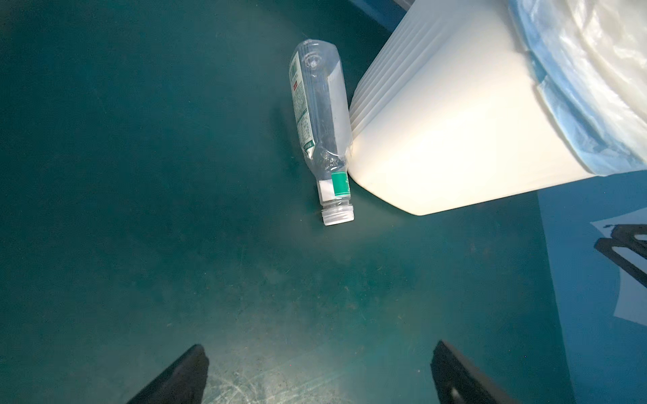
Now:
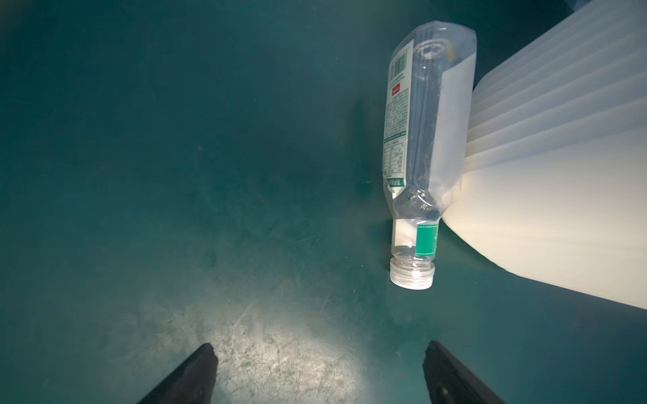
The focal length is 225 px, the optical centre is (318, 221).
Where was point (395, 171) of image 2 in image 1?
[306, 137]
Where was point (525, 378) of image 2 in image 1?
[450, 295]
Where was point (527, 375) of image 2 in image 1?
[452, 292]
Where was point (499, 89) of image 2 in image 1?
[365, 84]
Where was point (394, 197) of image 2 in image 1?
[311, 158]
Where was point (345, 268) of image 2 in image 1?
[288, 223]
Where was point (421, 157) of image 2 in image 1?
[321, 123]
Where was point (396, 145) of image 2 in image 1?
[303, 120]
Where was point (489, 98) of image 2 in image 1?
[361, 91]
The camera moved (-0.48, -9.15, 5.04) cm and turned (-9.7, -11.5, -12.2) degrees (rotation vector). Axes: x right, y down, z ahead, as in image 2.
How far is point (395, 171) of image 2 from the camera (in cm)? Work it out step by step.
Match in image 1: (306, 137)
Lens distortion: small
Corrected for the turn = (306, 137) rotated by (9.7, 11.5, 12.2) degrees = (376, 93)
Shift in y = 93 - 171 = -78 px
Pixels from centre = 93 - 221 = -128 px
Depth = (focal length * move down - pixels from centre * move ahead) / shift = (225 * (-9.15) - (-128) * 5.04) / (-78) = (-2058.75 - (-645.12)) / (-78) = -1413.63 / (-78) = 18.1 cm
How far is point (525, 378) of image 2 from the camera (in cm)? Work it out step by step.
Match in image 1: (450, 295)
Lens distortion: small, but non-square pixels can throw off triangulation
Estimated depth ≈ 31.1 cm
